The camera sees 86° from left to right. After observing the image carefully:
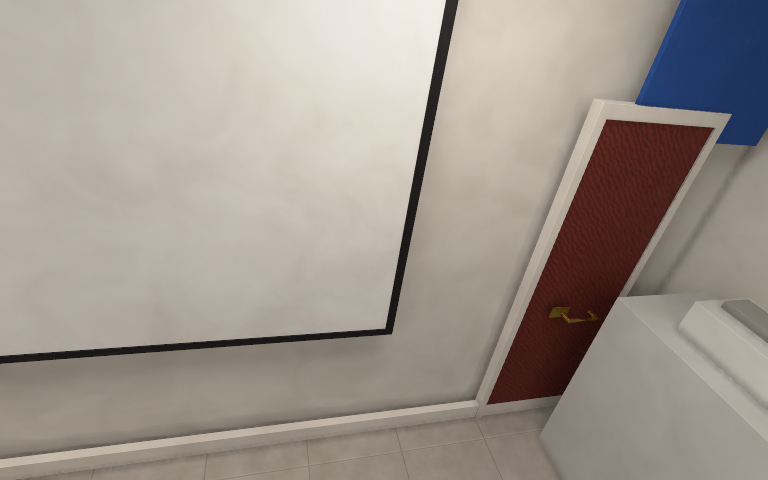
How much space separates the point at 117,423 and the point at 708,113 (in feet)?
11.579

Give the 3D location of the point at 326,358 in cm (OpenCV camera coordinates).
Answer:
(-34.7, 71.6, 248.1)

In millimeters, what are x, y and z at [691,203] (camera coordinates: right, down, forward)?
(1843, -219, 2462)

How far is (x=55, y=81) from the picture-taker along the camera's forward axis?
1.313 metres

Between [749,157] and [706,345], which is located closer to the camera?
[706,345]

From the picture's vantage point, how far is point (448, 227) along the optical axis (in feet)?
7.038

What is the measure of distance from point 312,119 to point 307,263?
677 millimetres

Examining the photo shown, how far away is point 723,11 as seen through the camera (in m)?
1.693

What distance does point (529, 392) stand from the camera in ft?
9.747

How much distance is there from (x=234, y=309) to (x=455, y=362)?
1.539 m

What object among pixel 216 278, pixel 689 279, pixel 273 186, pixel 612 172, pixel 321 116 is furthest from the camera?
pixel 689 279

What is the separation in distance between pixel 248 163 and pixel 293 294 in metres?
0.699

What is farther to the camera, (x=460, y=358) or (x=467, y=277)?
(x=460, y=358)

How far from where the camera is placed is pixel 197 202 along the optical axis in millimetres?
1639

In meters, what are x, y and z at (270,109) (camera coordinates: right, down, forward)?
(-0.417, -0.479, 1.508)

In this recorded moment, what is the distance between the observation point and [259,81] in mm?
1448

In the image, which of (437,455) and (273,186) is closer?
(273,186)

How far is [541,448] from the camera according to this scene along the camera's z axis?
2842 mm

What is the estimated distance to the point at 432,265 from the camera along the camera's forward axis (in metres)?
2.265

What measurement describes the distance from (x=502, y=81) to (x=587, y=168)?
61.1 centimetres

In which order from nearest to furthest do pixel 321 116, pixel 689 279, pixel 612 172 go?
pixel 321 116 < pixel 612 172 < pixel 689 279

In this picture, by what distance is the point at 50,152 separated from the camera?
1421 millimetres

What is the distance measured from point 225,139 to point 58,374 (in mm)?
1608
